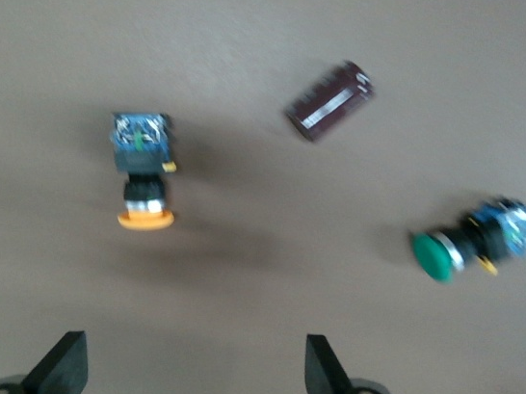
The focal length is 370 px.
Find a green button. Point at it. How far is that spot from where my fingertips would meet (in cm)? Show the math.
Where the fingertips would meet: pixel (199, 342), depth: about 16.4 cm
Green button: pixel (462, 247), depth: about 26.7 cm
Ahead = object depth - fingertip depth = 26.7 - 16.4 = 10.3 cm
Right of the fingertips: about 18.4 cm
Down from the fingertips: about -3.1 cm
Straight-line distance = sqrt(ahead^2 + right^2 + down^2) = sqrt(10.3^2 + 18.4^2 + (-3.1)^2) = 21.3 cm
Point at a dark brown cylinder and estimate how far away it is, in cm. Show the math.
Position in the image: (329, 102)
Edges: (315, 83), (344, 118)
Size in pixels = sqrt((344 - 315)^2 + (118 - 83)^2) = 45 px
True size: about 3.0 cm
Distance from the camera = focal length * true size / size in pixels = 370 * 3.0 / 45 = 24.7 cm
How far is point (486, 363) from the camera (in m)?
0.32
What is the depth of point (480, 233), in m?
0.27
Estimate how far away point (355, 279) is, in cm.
30.1
